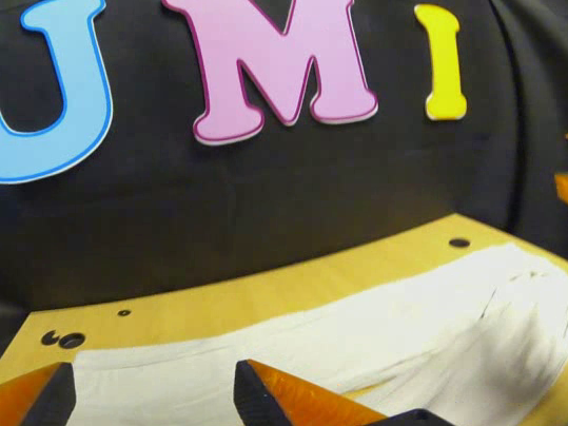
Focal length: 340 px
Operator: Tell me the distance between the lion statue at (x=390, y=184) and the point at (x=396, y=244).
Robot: not in this picture
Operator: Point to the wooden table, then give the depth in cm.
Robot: (x=215, y=309), 57.9 cm
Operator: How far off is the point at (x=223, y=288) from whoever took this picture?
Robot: 65.7 cm
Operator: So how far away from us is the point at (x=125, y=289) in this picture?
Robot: 55.9 cm
